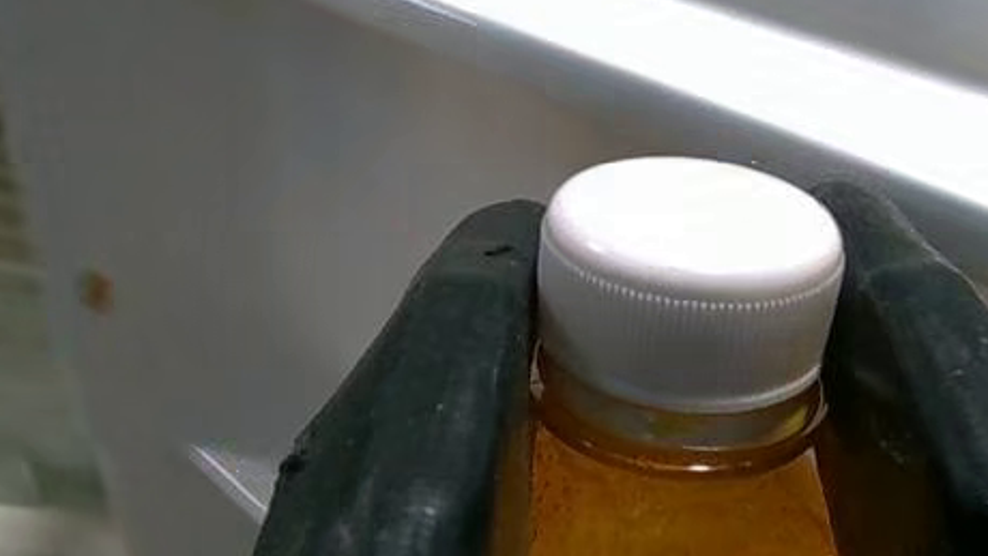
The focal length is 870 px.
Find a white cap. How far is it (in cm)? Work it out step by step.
Location: (688, 271)
Opposite edges: (540, 271), (833, 300)
Apparent size = √((833 − 540)² + (300 − 271)²) = 294 px
Physical size ≈ 2.6 cm
Distance = focal length × physical size ÷ apparent size = 870 × 2.6 ÷ 294 = 7.7 cm
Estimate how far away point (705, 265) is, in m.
0.072
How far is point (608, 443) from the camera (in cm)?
7.8
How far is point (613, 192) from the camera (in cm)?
8.5
